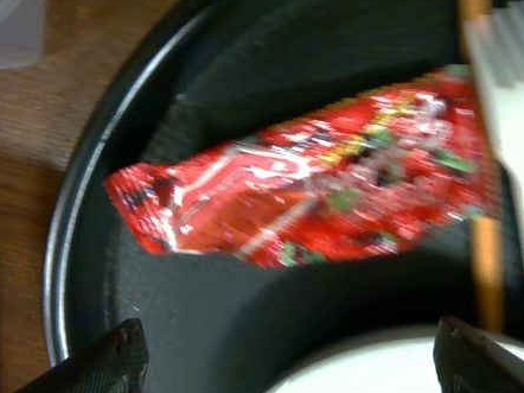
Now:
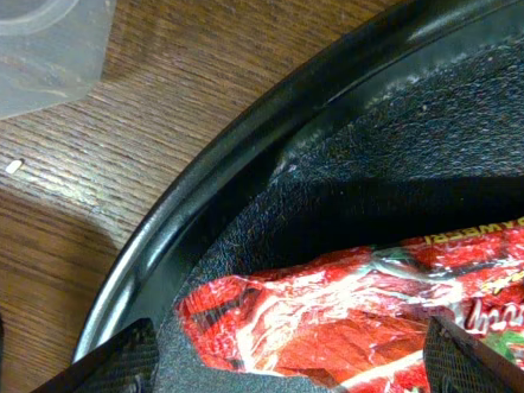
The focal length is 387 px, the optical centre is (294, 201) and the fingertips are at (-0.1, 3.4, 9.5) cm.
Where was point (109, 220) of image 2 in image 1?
[64, 159]
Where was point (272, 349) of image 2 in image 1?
[189, 232]
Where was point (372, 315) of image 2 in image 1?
[253, 194]
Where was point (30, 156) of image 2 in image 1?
out of view
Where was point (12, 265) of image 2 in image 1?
out of view
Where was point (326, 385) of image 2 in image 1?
[233, 253]
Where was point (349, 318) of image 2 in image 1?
[238, 200]
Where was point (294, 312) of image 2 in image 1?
[199, 199]
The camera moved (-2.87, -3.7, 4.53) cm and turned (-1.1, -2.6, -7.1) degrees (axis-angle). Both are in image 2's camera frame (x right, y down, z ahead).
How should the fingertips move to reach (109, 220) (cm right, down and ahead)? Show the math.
Match in image 1: (64, 159)
Lens distortion: small
Without the rotation = (64, 159) rotated by (1.1, 2.6, 7.1) degrees = (94, 126)
Parallax in y = 126 - 220 = -94 px
Pixels from centre = 126 - 201 = -75 px
Depth = (focal length * move down - pixels from centre * move ahead) / parallax = (387 * (-3.7) - (-75) * 4.53) / (-94) = (-1431.9 - (-339.75)) / (-94) = -1092.15 / (-94) = 11.6 cm
Right of the camera = (x - centre x) * depth / focal length = (109 - 294) * 11.6 / 387 = -5.5 cm
Down from the camera = (y - centre y) * depth / focal length = (220 - 201) * 11.6 / 387 = 0.6 cm
From the fingertips = (right, down, depth) - fingertips = (-5.5, 0.6, 11.6) - (-0.1, 3.4, 9.5) = (-5.4, -2.8, 2.1) cm
Between the fingers? no
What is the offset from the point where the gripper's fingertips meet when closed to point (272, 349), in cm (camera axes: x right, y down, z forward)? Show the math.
Match in image 1: (189, 232)
Lens distortion: small
Without the rotation = (189, 232) rotated by (1.1, 2.6, 7.1) degrees = (205, 212)
Parallax in y = 212 - 349 = -137 px
Pixels from centre = 212 - 201 = 11 px
Depth = (focal length * move down - pixels from centre * move ahead) / parallax = (387 * (-3.7) - 11 * 4.53) / (-137) = (-1431.9 - 49.83) / (-137) = -1481.73 / (-137) = 10.8 cm
Right of the camera = (x - centre x) * depth / focal length = (272 - 294) * 10.8 / 387 = -0.6 cm
Down from the camera = (y - centre y) * depth / focal length = (349 - 201) * 10.8 / 387 = 4.1 cm
From the fingertips = (right, down, depth) - fingertips = (-0.6, 4.1, 10.8) - (-0.1, 3.4, 9.5) = (-0.5, 0.7, 1.3) cm
Between the fingers? maybe
